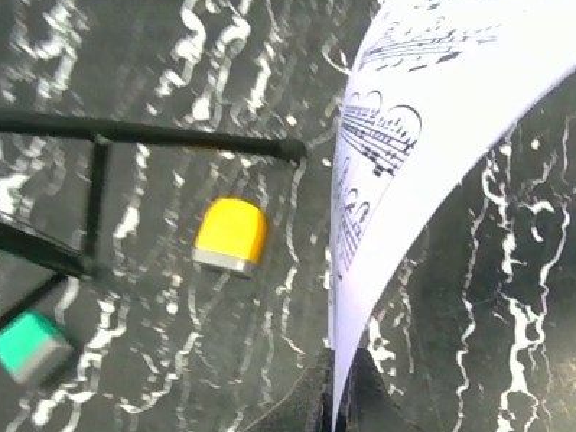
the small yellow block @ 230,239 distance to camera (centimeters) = 45.8
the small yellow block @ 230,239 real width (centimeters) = 4.8
